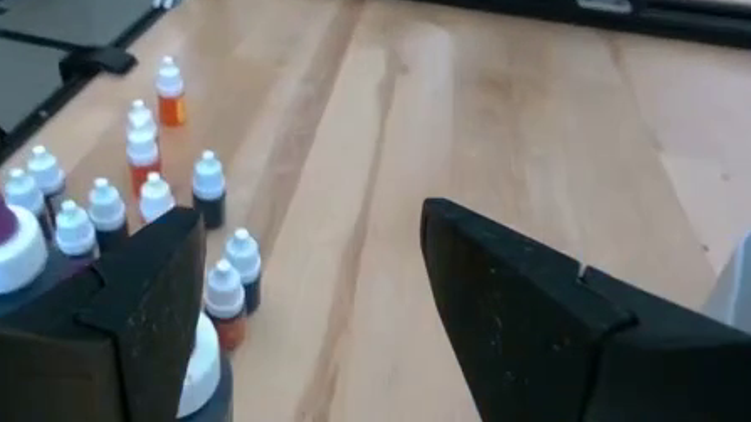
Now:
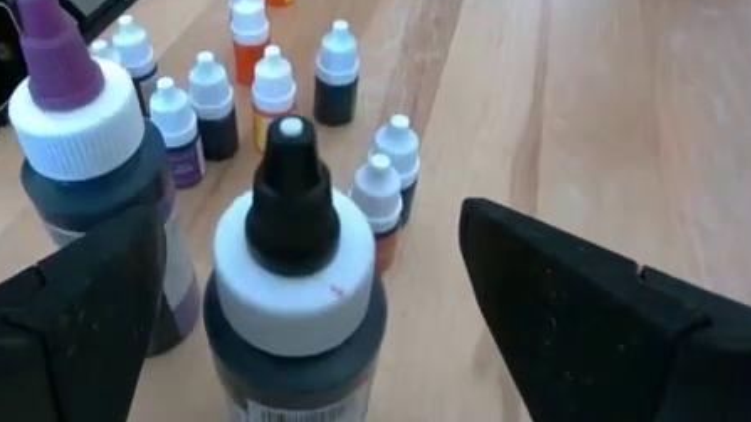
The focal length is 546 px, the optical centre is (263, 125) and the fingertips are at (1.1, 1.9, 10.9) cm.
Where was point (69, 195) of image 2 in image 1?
out of view
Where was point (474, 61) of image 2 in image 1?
[324, 171]
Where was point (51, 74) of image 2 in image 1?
out of view
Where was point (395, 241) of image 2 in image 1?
[243, 323]
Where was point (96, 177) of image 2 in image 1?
[11, 290]
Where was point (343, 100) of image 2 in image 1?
[215, 210]
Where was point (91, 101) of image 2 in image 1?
[10, 239]
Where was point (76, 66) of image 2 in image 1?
[0, 218]
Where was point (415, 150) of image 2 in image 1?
[255, 253]
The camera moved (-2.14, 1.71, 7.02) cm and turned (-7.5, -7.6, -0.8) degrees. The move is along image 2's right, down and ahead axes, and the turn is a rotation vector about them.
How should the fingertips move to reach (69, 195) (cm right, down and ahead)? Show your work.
In image 1: out of view, so can't triangulate
Depth ≈ 12.0 cm
Right of the camera = (x - centre x) × depth / focal length = (69 - 263) × 12.0 / 546 = -4.3 cm
Down from the camera = (y - centre y) × depth / focal length = (195 - 125) × 12.0 / 546 = 1.5 cm
From the fingertips = (right, down, depth) - fingertips = (-4.3, 1.5, 12.0) - (1.1, 1.9, 10.9) = (-5.4, -0.4, 1.1) cm
If I closed now, would that point be between the fingertips? no
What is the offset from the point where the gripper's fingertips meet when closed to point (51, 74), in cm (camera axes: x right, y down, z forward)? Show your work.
In image 1: out of view, so can't triangulate
Depth ≈ 10.9 cm
Right of the camera = (x - centre x) × depth / focal length = (51 - 263) × 10.9 / 546 = -4.2 cm
Down from the camera = (y - centre y) × depth / focal length = (74 - 125) × 10.9 / 546 = -1.0 cm
From the fingertips = (right, down, depth) - fingertips = (-4.2, -1.0, 10.9) - (1.1, 1.9, 10.9) = (-5.3, -2.9, 0.0) cm
If I closed now, would that point be between the fingertips? no
